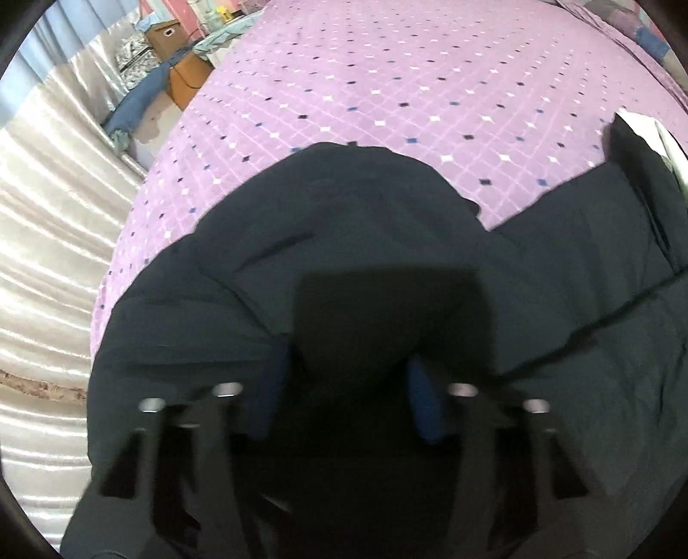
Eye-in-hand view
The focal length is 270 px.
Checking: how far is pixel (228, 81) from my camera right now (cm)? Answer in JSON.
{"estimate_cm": 36.3}
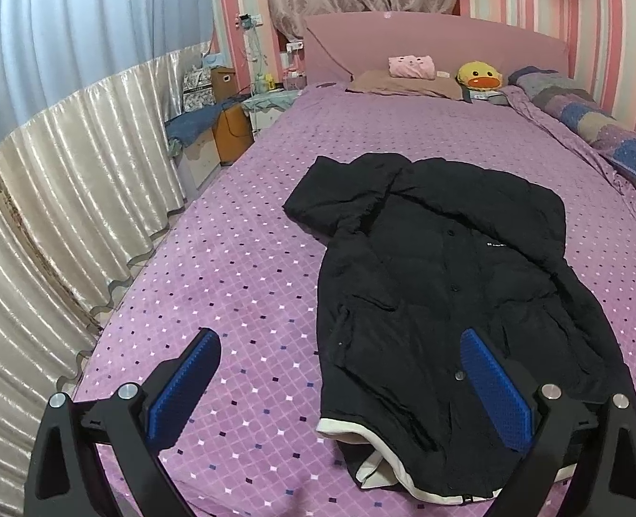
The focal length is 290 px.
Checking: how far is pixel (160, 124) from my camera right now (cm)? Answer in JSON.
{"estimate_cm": 138.2}
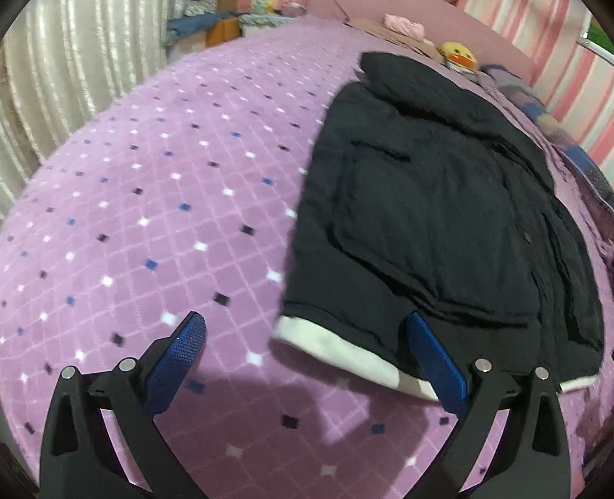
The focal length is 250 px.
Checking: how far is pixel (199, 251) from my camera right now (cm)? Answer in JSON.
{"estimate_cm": 14.7}
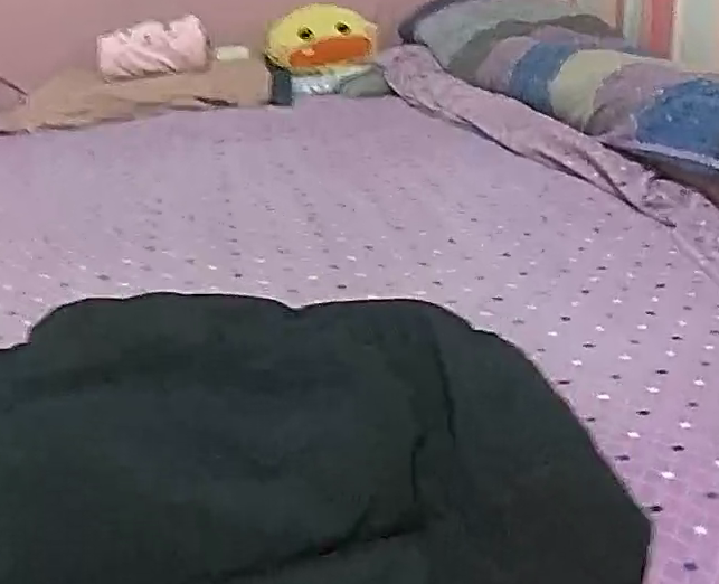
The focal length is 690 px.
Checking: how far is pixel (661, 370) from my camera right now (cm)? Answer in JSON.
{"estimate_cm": 56.8}
